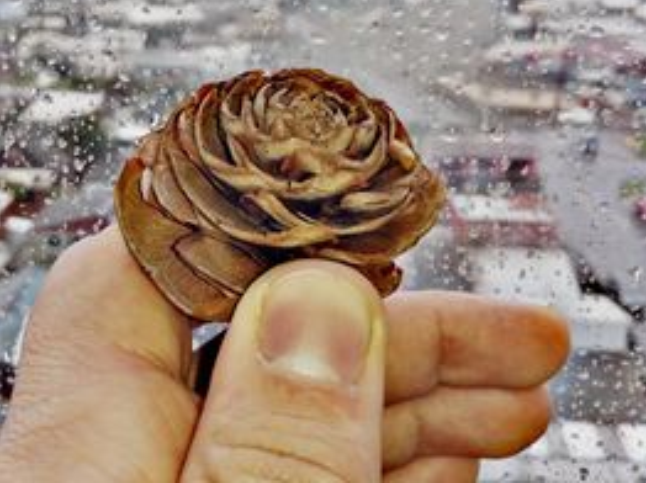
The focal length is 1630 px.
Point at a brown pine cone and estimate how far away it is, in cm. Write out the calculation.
Position in the image: (272, 188)
Edges: (117, 213), (422, 163)
Size in pixels = √((422 - 117)² + (213 - 163)²) = 309 px
True size ≈ 4.4 cm
Depth = focal length × true size / size in pixels = 1630 × 4.4 / 309 = 23.2 cm
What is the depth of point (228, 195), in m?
0.229
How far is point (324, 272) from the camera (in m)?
0.229
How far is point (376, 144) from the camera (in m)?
0.232
